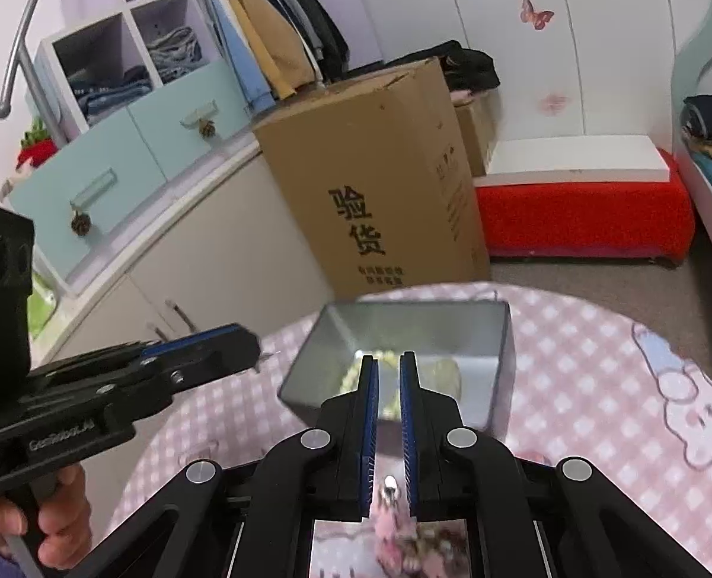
Give me the depth of the surface at x=517, y=136. Round it.

51 inches

The surface at x=684, y=391 — depth? Round it.

7 inches

Is the surface at x=343, y=23 at a shallower depth than the surface at x=600, y=186?

nope

